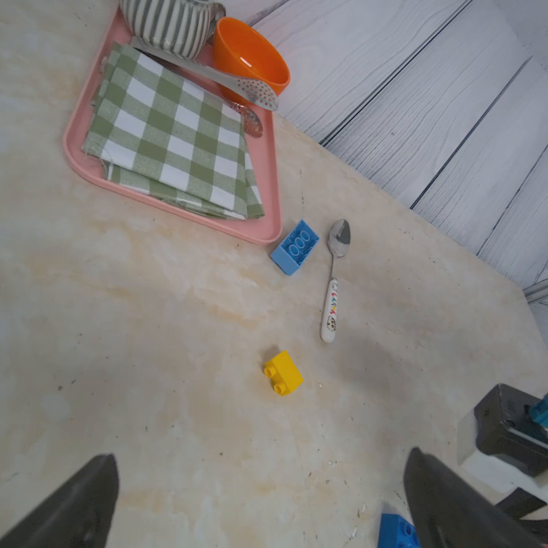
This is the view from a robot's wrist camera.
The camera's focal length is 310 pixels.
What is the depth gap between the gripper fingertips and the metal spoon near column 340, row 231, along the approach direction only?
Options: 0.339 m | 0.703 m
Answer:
0.339 m
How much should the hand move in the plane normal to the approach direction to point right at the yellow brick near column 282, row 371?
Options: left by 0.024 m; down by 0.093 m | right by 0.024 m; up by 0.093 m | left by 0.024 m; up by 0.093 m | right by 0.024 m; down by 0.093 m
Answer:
right by 0.024 m; down by 0.093 m
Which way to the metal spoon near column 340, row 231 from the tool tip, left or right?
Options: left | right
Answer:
right
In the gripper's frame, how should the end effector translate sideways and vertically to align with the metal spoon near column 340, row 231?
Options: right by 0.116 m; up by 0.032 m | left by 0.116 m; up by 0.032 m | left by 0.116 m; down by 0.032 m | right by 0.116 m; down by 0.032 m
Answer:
right by 0.116 m; down by 0.032 m
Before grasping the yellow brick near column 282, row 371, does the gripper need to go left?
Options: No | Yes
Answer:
No
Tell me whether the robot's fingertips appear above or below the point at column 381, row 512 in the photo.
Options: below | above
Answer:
above
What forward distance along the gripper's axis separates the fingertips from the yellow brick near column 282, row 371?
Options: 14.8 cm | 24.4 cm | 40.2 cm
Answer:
14.8 cm
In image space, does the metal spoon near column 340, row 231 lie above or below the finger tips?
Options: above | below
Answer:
above
